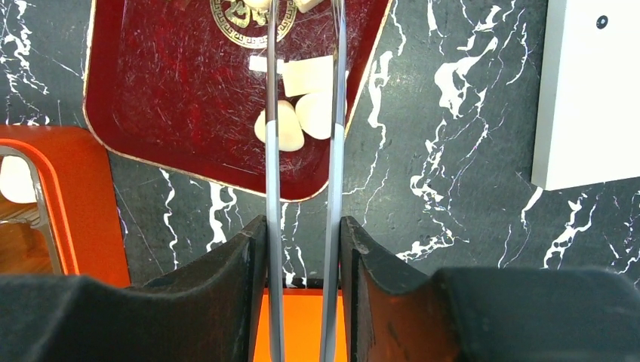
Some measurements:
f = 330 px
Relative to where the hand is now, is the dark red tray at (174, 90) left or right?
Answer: left
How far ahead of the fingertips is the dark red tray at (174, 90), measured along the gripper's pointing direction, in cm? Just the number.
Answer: 11.2
